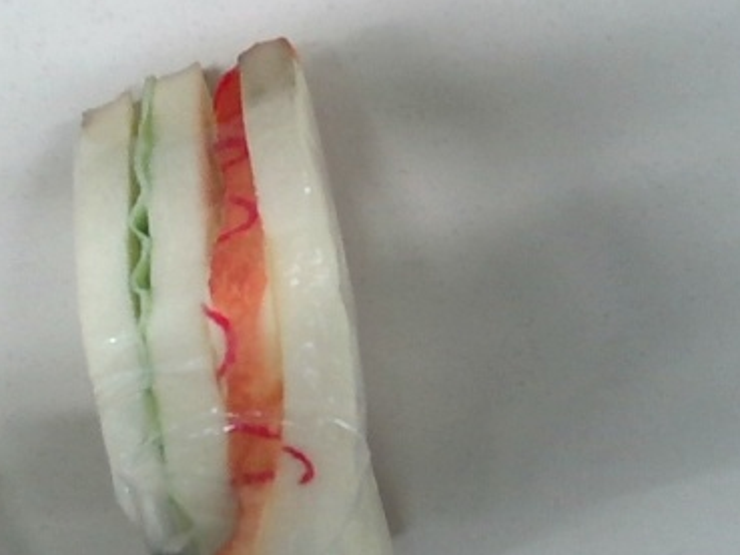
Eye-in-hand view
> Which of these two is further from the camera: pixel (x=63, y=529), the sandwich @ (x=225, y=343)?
pixel (x=63, y=529)
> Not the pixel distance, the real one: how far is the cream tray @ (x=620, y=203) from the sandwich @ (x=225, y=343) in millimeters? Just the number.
110
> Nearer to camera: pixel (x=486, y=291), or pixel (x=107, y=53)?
pixel (x=107, y=53)
